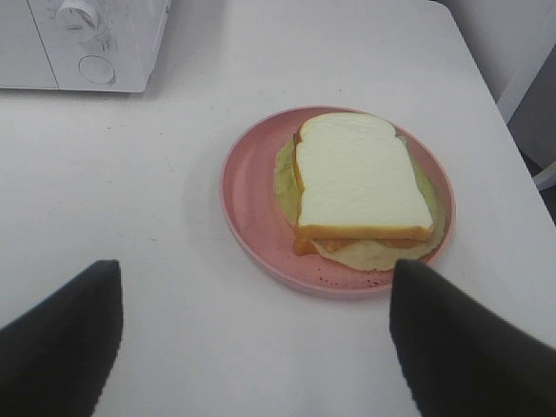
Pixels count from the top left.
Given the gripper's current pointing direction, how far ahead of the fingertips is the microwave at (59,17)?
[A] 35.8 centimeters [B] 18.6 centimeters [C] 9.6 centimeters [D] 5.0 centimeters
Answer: [A] 35.8 centimeters
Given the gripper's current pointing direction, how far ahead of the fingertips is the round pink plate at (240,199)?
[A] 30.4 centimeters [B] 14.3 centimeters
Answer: [A] 30.4 centimeters
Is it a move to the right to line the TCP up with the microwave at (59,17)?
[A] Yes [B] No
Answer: [B] No
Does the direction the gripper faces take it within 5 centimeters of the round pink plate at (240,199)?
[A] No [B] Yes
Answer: [A] No
